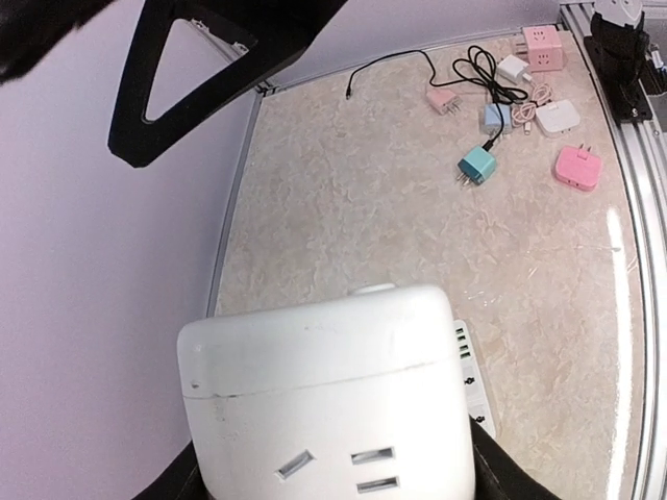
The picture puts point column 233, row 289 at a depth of 0.67 m.
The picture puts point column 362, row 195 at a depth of 0.60 m.
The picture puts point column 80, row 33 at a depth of 0.45 m.
